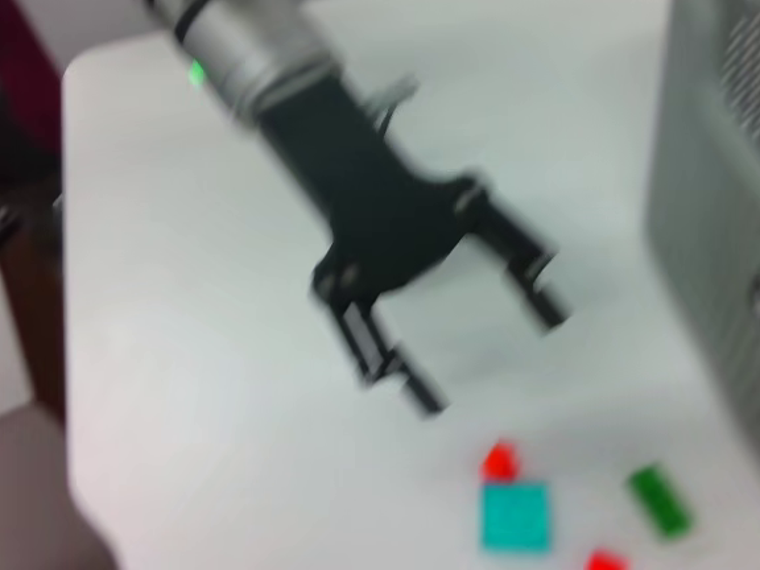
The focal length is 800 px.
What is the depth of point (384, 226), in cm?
29.7
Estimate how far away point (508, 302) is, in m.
0.452
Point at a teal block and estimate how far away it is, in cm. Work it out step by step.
Position in the image: (515, 509)
Endpoints: (482, 518), (549, 518)
Size in the image = 549 - 482 = 67 px
True size ≈ 3.1 cm
Distance = focal length × true size / size in the image = 800 × 3.1 / 67 = 37.0 cm
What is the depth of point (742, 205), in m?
0.328
